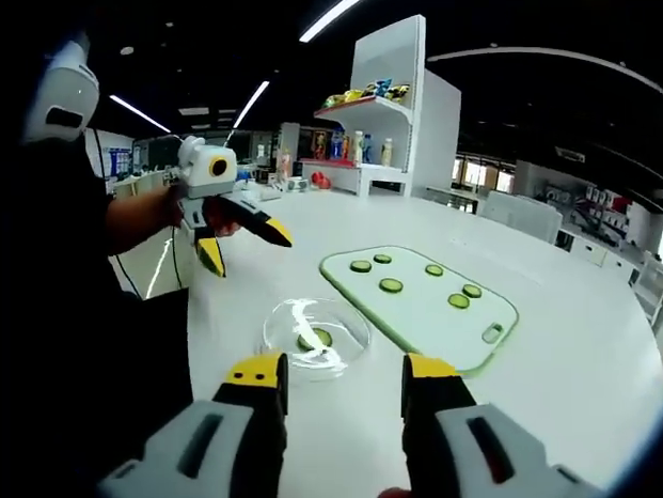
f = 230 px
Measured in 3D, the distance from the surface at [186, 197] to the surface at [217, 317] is 16.2 cm.
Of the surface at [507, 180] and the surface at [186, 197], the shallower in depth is the surface at [186, 197].
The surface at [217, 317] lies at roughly 22.4 cm from the camera.
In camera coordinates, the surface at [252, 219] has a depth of 29.6 cm.
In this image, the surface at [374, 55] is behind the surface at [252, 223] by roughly 91.4 cm.
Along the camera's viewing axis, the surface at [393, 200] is 107.9 cm out.
